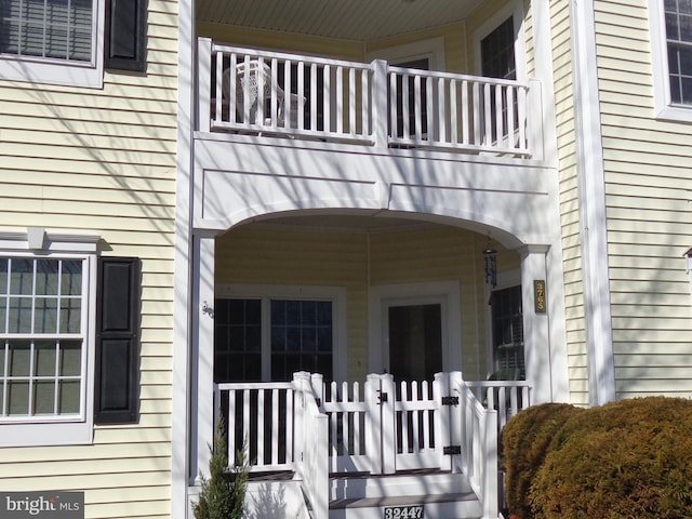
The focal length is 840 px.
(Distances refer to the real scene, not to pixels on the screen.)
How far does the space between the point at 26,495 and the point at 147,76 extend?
147 inches

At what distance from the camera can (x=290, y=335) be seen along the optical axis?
10.4m

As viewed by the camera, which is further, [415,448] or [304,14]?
[304,14]

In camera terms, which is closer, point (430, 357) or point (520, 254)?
point (520, 254)

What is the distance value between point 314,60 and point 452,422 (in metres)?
3.71

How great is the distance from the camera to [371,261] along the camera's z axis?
35.2ft

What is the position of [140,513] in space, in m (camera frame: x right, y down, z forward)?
(-1.73, 2.13, 7.07)

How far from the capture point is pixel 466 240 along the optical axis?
1042 centimetres

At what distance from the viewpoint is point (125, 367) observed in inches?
283

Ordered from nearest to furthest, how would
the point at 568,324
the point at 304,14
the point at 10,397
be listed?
the point at 10,397 → the point at 568,324 → the point at 304,14

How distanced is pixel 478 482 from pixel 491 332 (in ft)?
9.22

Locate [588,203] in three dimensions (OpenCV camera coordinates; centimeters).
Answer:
(237, -54, 825)

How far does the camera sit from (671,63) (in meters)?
8.81

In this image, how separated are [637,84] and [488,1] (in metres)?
2.37

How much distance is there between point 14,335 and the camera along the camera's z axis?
22.8ft

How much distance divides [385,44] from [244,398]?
551 centimetres

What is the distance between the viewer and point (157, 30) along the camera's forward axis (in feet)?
25.3

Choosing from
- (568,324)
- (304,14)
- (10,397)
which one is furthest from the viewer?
(304,14)

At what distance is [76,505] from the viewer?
6922 millimetres

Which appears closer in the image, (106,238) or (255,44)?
(106,238)

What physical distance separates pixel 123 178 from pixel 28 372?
1832mm

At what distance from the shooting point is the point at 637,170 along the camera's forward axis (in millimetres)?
8508

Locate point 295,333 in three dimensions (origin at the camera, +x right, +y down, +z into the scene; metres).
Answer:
(-0.62, 0.92, 10.43)
